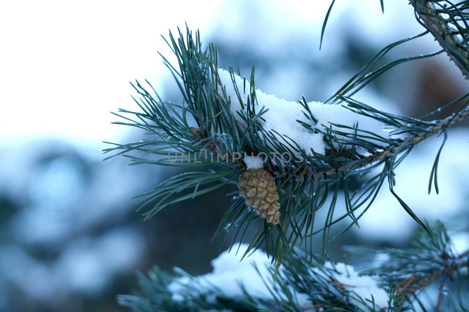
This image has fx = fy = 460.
depth of the pine cone - 33.5 centimeters.
estimated depth of the point at x=169, y=133 - 35.1 centimeters.
the point at x=190, y=77 z-depth - 33.3 centimeters.
the point at x=326, y=120 distance to camera - 34.7 centimeters.
dist the pine cone at x=260, y=194 to the point at x=268, y=114 - 5.9 centimeters.
camera range to the point at x=268, y=114 - 34.2 centimeters.
line length the point at x=326, y=120 to the point at x=190, y=77 - 10.6 centimeters.
